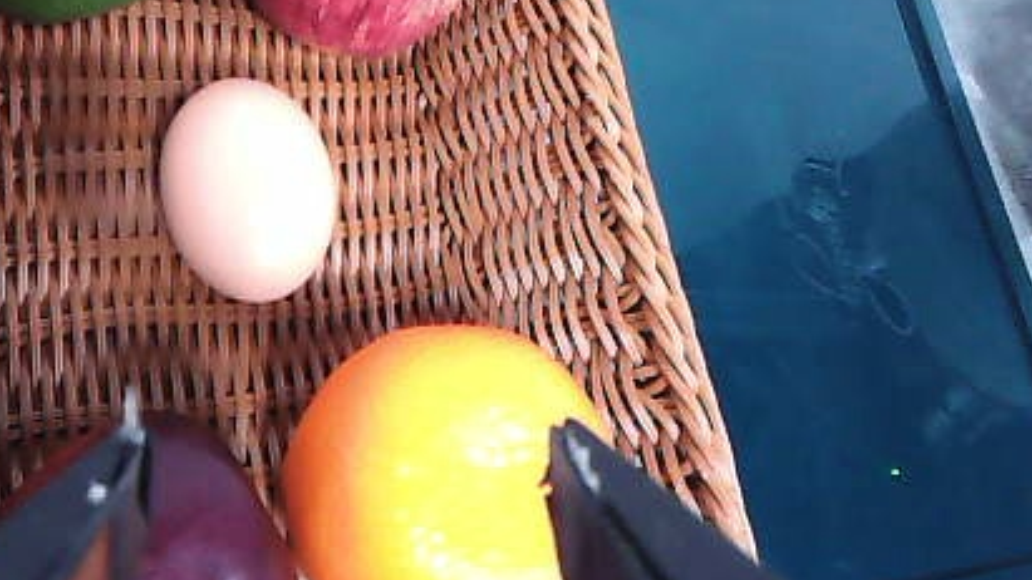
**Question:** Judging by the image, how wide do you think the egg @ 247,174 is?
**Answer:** Something like 4.3 cm.

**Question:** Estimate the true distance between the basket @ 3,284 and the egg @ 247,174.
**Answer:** Close to 6.8 cm.

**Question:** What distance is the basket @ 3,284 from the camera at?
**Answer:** 28.5 cm.

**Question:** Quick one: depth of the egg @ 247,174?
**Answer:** Roughly 27.7 cm from the viewpoint.

